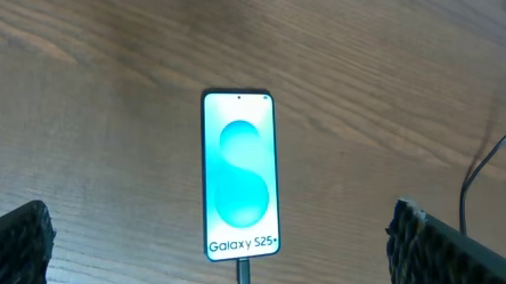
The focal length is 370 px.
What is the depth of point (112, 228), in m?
0.32
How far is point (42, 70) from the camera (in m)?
0.32
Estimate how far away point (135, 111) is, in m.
0.34
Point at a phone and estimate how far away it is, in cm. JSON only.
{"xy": [238, 108], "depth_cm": 36.7}
